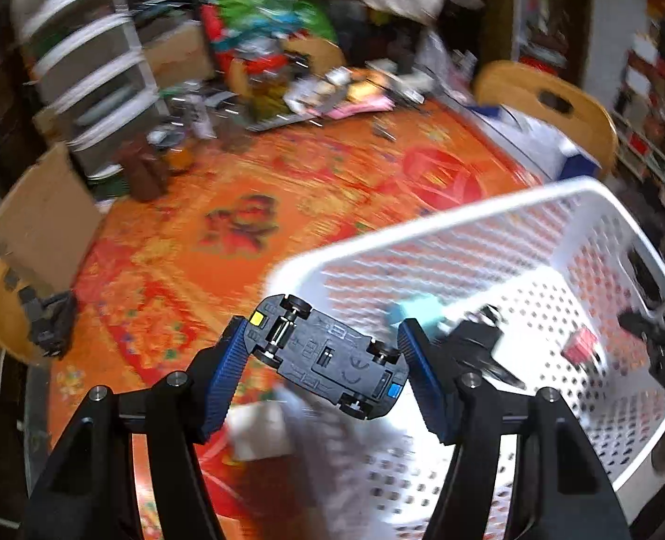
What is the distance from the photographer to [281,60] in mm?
464

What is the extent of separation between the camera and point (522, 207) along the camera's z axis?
185 mm

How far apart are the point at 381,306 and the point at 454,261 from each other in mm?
71

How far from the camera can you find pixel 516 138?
0.461 metres

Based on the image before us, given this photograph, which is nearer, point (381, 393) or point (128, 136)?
point (381, 393)

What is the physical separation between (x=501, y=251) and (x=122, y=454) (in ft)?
0.907

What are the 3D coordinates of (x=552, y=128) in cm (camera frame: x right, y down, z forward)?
(54.1, -32.8, 48.2)

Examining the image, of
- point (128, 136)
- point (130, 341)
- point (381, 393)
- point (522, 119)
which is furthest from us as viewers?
point (522, 119)

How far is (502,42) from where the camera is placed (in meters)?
1.253

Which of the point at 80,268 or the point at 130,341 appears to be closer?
the point at 130,341

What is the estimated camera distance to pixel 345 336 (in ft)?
0.377

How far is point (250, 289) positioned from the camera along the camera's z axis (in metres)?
0.330

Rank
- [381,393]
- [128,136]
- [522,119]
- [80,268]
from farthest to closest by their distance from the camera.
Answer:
[522,119]
[128,136]
[80,268]
[381,393]

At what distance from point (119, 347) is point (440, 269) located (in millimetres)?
394

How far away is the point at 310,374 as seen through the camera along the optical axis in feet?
0.351

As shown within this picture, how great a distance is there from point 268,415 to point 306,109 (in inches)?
22.03

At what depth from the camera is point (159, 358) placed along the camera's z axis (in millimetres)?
288

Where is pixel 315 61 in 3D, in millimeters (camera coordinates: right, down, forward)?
(-55, -725, 812)

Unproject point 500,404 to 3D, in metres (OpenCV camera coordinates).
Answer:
(0.047, 0.038, 0.064)

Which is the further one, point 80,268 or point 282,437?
point 80,268

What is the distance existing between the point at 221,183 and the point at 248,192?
2.90 inches

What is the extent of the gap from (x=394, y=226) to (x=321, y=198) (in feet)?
0.383

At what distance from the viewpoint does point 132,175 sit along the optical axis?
0.423 meters
